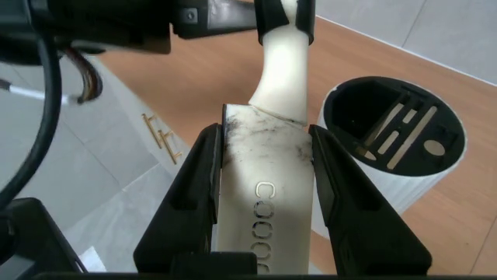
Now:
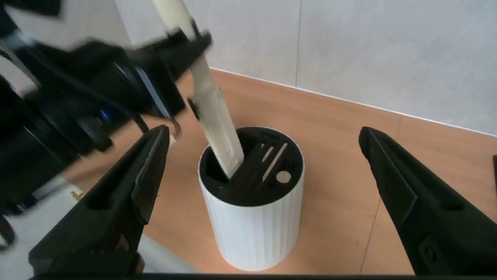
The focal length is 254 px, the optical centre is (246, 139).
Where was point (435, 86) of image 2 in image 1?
out of view
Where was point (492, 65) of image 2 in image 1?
out of view
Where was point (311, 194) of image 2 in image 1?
hidden
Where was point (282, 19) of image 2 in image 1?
out of view
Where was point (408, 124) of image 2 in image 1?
out of view
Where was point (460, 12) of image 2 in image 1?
out of view
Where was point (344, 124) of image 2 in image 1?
[460, 102]
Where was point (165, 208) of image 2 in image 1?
hidden
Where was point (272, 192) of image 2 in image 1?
[421, 163]
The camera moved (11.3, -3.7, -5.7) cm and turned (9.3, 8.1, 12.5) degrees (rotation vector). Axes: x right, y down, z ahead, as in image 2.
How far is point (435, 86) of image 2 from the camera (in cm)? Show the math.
Same point in image 1: out of view, so can't triangulate
Depth ≈ 59.6 cm
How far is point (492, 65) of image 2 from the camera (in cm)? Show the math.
Same point in image 1: out of view, so can't triangulate
Depth ≈ 51.7 cm
